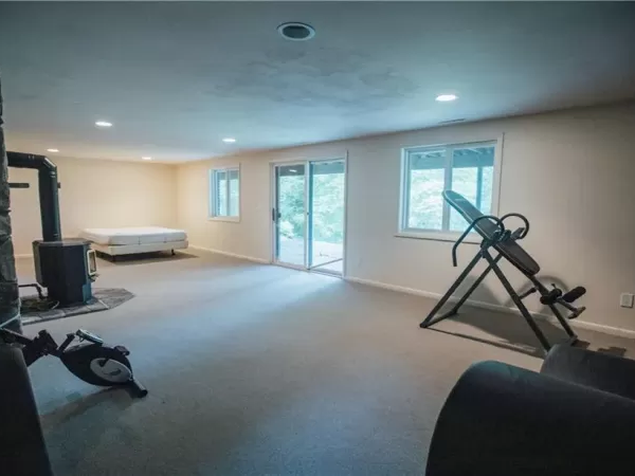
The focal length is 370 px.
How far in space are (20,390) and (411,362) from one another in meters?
2.36

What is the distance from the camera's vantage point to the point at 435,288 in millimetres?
4539

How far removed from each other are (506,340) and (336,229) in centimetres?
348

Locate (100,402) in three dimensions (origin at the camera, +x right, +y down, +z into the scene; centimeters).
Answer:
(-131, 99, 223)

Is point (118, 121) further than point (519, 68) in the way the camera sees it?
Yes

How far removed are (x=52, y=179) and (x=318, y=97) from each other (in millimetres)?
3120

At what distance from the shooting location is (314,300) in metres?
4.45

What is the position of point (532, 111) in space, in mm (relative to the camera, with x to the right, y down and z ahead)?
(2075, -1218, 3564)

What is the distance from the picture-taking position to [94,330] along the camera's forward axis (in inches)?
135

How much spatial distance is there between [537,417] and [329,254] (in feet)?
19.2

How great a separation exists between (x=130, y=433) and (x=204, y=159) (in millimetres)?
6776

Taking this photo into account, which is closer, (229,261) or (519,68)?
(519,68)

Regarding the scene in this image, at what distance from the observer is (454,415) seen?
1.24m

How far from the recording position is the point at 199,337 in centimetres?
326

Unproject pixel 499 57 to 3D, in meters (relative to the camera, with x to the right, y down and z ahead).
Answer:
(1.09, -1.09, 2.23)

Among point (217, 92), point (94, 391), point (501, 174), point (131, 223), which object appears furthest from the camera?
point (131, 223)

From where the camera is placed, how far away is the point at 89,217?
26.6ft

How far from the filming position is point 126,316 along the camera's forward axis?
3.83 m

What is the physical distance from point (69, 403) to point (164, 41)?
2.17 metres

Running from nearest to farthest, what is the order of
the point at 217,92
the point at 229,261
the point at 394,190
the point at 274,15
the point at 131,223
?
the point at 274,15
the point at 217,92
the point at 394,190
the point at 229,261
the point at 131,223

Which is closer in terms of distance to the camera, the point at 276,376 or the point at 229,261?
the point at 276,376

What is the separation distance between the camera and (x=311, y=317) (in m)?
3.83

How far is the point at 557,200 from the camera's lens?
11.8 ft
